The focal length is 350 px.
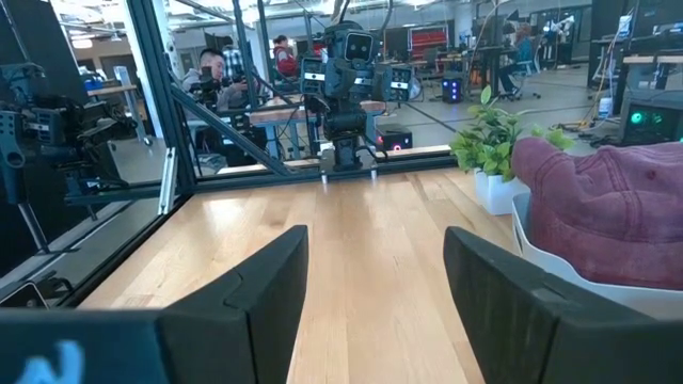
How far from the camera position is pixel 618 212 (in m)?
0.28

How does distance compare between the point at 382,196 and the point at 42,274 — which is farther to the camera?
the point at 382,196

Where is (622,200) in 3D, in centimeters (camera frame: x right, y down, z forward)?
(22.7, 0.5, 27.7)

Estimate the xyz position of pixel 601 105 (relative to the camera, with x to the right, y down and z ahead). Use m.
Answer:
(2.669, -0.907, 3.525)

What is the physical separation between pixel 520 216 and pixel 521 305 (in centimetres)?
34.7

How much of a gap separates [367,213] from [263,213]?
191 mm

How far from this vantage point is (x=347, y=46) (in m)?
0.57

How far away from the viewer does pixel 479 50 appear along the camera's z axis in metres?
3.94

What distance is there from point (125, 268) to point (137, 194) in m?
0.29

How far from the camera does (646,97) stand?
2602mm

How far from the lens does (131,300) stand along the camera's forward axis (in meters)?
0.42

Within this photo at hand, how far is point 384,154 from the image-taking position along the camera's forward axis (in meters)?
0.82

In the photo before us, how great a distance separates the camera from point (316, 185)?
739 mm

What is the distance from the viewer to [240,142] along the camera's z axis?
75.2 cm

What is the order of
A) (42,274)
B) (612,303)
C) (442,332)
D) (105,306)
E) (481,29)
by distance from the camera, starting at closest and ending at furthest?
(612,303), (442,332), (105,306), (42,274), (481,29)

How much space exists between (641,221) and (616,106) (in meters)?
3.97

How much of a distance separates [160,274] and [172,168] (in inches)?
12.05

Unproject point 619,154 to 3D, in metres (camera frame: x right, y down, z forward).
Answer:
(0.238, -0.034, 0.293)

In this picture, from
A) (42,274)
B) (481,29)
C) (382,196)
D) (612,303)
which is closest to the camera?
(612,303)

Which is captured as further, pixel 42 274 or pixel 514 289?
pixel 42 274

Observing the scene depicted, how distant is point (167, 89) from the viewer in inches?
27.22

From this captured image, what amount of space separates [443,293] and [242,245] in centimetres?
30.0
